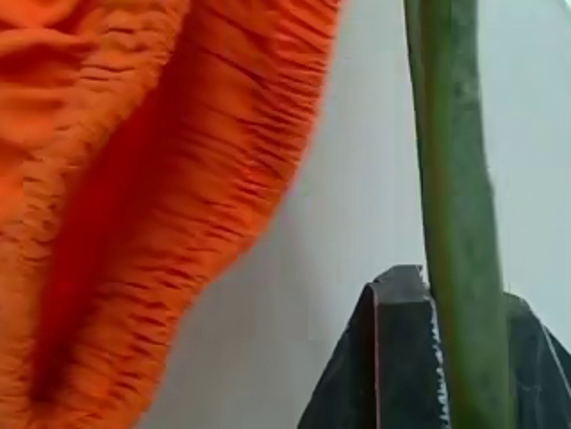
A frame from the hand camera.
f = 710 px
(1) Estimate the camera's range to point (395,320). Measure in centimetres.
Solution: 7.4 cm.
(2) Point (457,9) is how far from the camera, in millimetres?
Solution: 54 mm or so.
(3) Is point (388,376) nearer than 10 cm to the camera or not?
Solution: Yes
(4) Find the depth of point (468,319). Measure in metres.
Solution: Roughly 0.059 m from the viewpoint.
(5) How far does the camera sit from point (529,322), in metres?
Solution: The depth is 0.073 m.
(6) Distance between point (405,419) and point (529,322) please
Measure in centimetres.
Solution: Looks like 2.0 cm.
